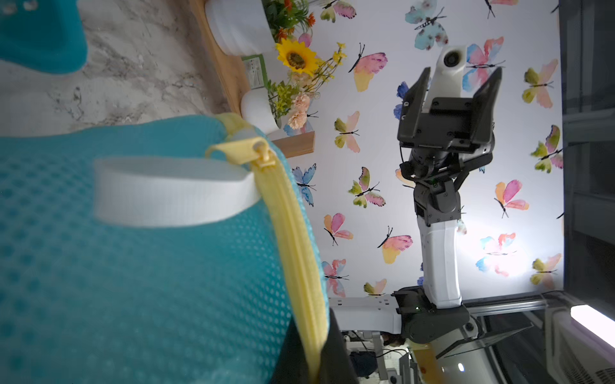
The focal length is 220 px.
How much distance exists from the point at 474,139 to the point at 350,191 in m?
0.49

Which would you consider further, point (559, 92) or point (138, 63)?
point (559, 92)

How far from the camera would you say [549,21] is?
59.2 centimetres

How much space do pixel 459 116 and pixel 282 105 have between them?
0.32 m

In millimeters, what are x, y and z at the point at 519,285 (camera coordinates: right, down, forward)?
(725, 290, 745)

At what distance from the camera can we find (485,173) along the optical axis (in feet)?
2.25

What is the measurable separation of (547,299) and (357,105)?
87.0 cm

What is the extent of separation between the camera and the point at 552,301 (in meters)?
0.70

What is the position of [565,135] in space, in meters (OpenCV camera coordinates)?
(0.757, -0.169, 0.637)

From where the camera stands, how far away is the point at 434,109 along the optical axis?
291 mm

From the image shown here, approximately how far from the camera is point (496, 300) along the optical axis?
2.501ft

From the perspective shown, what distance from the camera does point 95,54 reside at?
0.924ft

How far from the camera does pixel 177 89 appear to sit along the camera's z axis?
16.81 inches

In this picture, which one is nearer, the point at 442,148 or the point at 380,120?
the point at 442,148

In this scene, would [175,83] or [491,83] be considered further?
[175,83]

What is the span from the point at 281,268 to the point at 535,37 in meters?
0.94

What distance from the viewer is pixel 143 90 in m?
0.35
